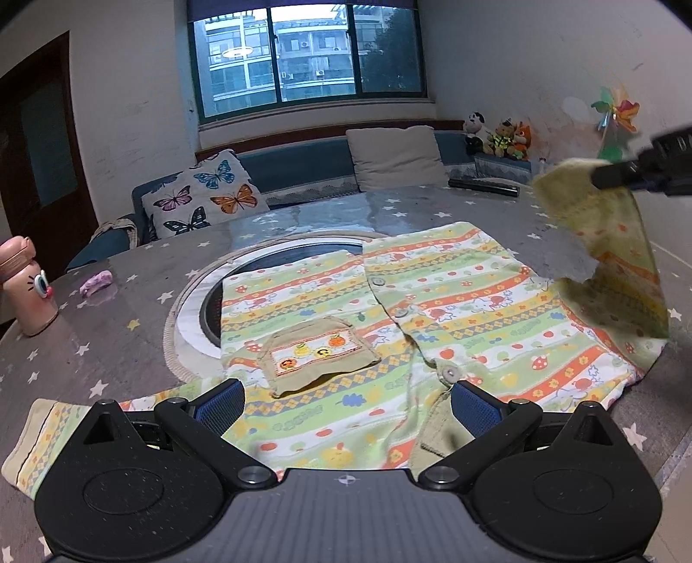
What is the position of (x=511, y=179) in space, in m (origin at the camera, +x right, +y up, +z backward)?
(1.018, 0.777, -1.712)

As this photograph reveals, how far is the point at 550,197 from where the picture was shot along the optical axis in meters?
0.226

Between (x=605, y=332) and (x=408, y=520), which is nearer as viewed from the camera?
(x=408, y=520)

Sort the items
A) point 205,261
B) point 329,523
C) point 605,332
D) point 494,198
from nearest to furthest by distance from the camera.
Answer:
point 329,523
point 605,332
point 205,261
point 494,198

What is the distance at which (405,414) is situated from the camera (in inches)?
6.87

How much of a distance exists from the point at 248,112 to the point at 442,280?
2.630m

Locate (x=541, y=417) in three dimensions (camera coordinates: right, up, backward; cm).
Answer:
(6.0, -3.6, -8.3)

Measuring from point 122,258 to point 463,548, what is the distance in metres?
0.689

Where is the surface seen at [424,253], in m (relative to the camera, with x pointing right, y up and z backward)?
(0.090, 0.060, -0.377)

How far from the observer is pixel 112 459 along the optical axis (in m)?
0.051

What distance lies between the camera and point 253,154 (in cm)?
168.7

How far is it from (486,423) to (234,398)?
0.329ft

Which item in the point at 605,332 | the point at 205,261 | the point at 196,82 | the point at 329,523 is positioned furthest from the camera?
the point at 196,82

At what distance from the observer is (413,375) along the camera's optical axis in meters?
0.194

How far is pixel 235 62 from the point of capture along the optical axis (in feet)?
6.533

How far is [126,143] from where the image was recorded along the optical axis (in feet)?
4.895

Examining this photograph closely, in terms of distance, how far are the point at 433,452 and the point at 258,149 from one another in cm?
221.2

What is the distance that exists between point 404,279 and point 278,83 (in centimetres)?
270.9

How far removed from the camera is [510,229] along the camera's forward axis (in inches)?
16.90

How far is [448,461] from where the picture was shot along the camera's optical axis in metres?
0.064

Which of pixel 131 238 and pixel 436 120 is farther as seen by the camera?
pixel 436 120

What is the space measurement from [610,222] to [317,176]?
6.091ft

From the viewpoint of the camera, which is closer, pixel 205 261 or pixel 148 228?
pixel 205 261
